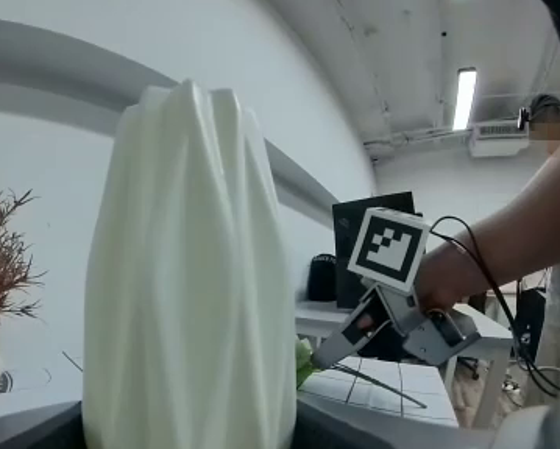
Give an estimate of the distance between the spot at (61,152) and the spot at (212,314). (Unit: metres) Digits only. 0.673
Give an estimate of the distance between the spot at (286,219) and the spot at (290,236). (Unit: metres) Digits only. 0.111
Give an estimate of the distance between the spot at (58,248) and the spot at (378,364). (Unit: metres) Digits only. 0.722
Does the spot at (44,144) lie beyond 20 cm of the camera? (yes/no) yes
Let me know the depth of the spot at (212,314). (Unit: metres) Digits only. 0.050
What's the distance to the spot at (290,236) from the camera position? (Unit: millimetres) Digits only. 1488
